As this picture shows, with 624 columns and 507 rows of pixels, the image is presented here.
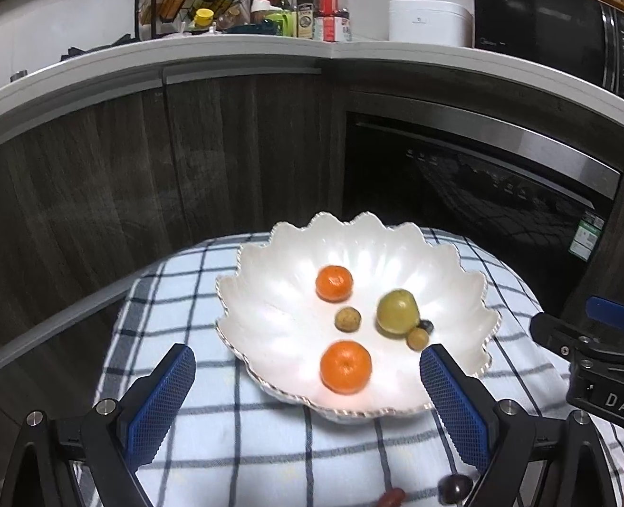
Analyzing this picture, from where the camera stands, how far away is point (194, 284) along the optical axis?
0.37 metres

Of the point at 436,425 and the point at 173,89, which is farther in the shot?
the point at 173,89

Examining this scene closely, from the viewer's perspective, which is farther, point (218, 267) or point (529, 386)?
point (218, 267)

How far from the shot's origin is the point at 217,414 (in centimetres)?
22.5

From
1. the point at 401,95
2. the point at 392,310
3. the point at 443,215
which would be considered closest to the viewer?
the point at 392,310

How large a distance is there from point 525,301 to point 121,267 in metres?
0.66

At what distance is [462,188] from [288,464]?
534 mm

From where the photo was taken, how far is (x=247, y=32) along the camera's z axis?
20.51 inches

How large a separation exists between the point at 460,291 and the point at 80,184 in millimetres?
547

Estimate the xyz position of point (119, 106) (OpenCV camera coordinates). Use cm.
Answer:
(-28.8, -22.5, 32.9)

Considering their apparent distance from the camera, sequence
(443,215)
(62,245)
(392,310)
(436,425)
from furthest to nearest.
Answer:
(443,215), (62,245), (392,310), (436,425)

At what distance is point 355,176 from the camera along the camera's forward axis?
690 mm

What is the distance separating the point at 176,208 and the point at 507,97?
24.29 inches

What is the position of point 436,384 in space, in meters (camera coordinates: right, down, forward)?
(0.046, 0.048, 0.093)

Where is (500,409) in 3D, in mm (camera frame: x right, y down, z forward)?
(55, 45, 63)

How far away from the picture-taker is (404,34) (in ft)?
2.05

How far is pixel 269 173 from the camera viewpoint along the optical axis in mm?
602

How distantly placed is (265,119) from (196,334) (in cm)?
43.1

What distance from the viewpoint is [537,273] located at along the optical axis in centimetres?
44.1

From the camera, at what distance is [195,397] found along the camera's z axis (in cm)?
23.7

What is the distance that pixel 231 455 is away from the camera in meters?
0.19

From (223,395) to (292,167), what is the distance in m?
0.52

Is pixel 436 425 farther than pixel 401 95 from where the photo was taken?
No
